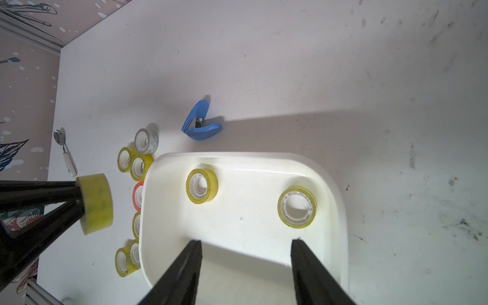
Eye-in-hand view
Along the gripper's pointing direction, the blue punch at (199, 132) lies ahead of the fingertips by 18 centimeters.
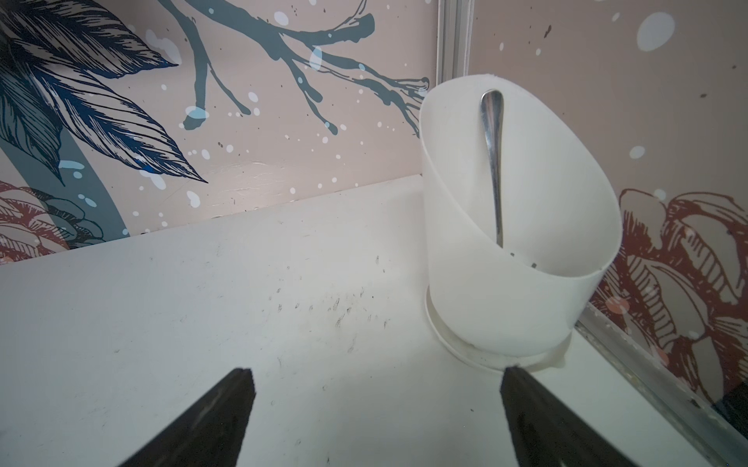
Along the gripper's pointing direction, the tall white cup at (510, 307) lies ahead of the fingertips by 6 centimeters.
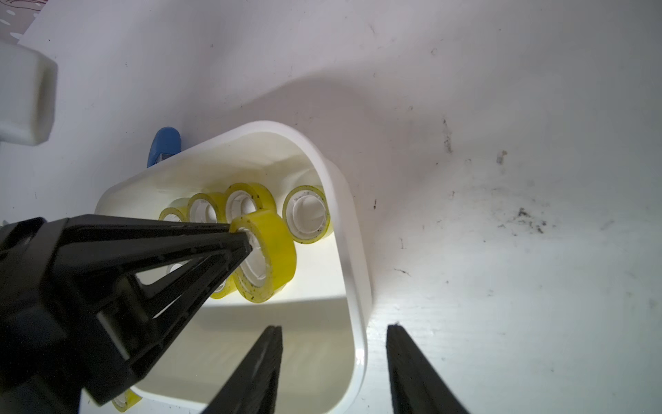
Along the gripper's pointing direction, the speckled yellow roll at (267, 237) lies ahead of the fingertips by 8 centimeters.
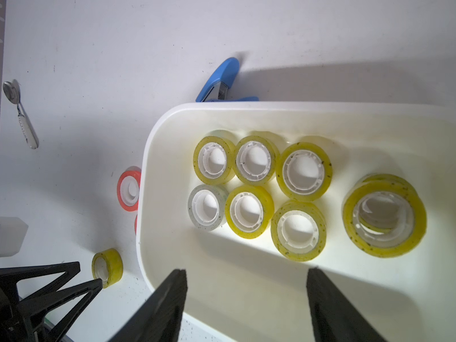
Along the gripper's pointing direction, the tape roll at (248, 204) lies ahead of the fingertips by 11 centimeters.
